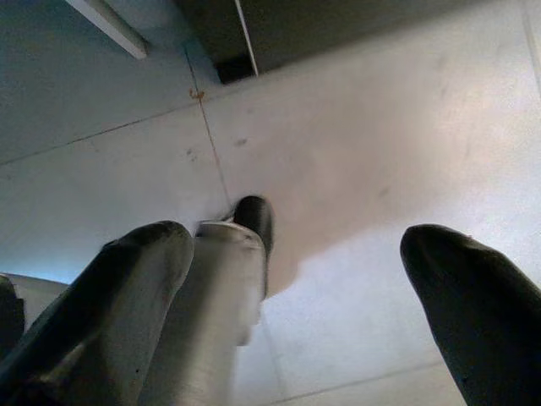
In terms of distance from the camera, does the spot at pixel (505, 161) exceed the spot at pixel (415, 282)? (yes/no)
yes
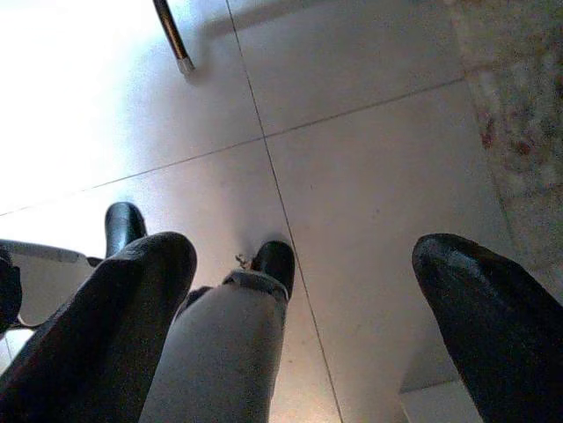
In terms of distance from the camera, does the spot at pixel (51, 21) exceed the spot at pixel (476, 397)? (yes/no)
yes
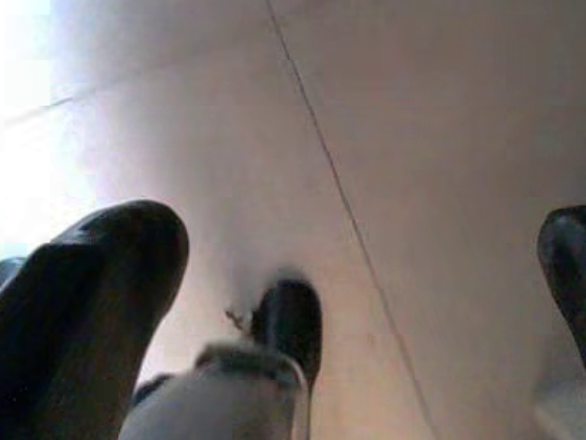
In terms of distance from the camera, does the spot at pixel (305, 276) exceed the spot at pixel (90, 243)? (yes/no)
yes
